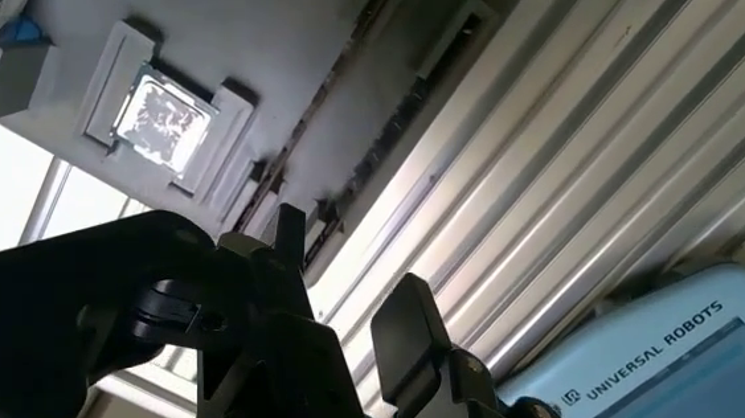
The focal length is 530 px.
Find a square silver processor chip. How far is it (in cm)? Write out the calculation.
Pixel: (163, 121)
Edge pixels: (128, 100), (198, 144)
Size in pixels = sqrt((198 - 128)**2 + (144 - 100)**2) = 83 px
Actual size ~ 3.5 cm
Depth = focal length * actual size / size in pixels = 530 * 3.5 / 83 = 22.3 cm
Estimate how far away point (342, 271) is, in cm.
28.7
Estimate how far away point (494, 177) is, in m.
0.262
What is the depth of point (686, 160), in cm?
25.8
